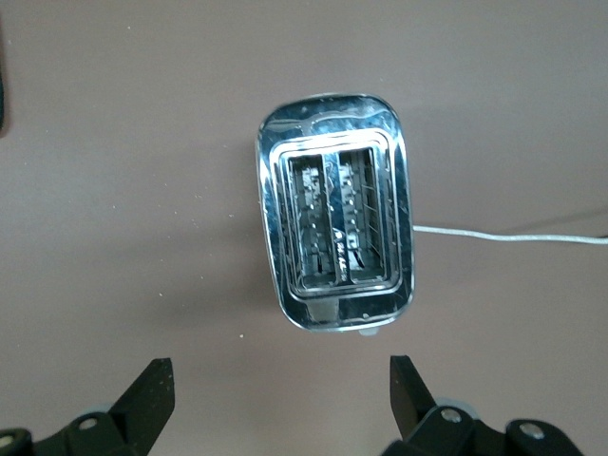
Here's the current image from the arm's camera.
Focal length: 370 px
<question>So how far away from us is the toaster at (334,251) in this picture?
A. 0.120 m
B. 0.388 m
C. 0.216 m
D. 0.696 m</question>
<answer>B. 0.388 m</answer>
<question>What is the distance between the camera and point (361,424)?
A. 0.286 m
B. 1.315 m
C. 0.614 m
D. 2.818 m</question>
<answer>C. 0.614 m</answer>
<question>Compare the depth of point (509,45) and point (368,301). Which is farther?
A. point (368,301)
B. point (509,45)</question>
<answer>B. point (509,45)</answer>
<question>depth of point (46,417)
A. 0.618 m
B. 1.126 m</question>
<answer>A. 0.618 m</answer>
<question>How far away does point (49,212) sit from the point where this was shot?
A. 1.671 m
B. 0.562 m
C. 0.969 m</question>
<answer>B. 0.562 m</answer>
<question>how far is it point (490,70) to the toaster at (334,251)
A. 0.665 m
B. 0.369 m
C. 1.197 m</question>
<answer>B. 0.369 m</answer>
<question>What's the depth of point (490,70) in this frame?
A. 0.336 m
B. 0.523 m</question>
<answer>B. 0.523 m</answer>
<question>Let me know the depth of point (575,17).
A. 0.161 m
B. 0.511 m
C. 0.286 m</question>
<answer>B. 0.511 m</answer>
